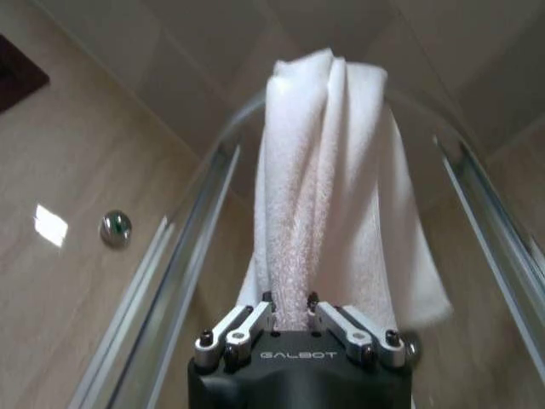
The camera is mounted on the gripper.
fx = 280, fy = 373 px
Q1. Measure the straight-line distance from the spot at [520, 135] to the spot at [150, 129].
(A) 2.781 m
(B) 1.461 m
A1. (B) 1.461 m

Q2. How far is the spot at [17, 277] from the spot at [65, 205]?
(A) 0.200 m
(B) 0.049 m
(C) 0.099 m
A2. (A) 0.200 m

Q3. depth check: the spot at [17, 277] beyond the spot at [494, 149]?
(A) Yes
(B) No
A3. (B) No

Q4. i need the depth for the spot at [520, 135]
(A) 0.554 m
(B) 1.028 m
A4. (B) 1.028 m

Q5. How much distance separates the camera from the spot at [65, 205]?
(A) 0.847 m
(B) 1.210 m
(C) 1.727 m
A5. (A) 0.847 m

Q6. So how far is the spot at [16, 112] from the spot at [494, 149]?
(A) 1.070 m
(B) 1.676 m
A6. (B) 1.676 m

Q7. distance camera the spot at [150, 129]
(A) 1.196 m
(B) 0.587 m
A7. (A) 1.196 m

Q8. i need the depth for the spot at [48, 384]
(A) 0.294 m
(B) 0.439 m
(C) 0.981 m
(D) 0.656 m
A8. (D) 0.656 m

